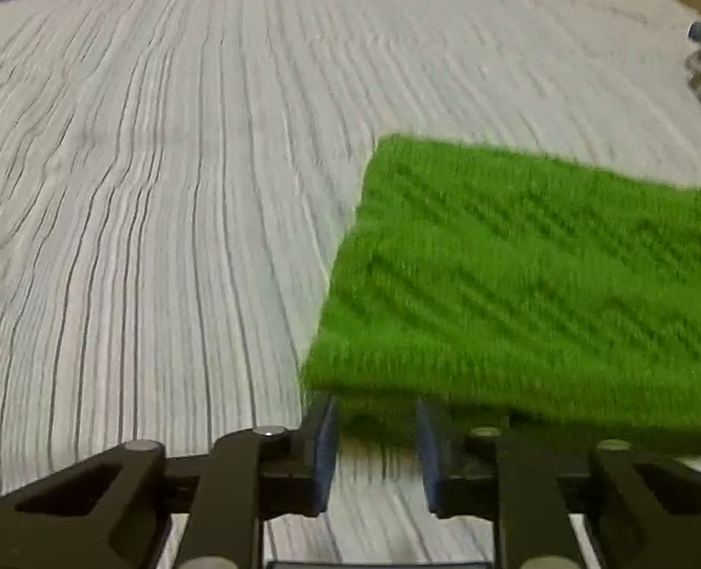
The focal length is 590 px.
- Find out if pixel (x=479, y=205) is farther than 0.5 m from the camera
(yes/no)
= no
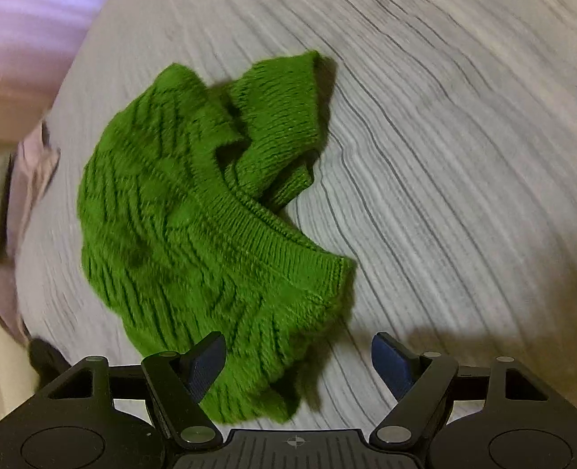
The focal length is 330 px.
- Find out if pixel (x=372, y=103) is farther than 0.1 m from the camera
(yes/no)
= yes
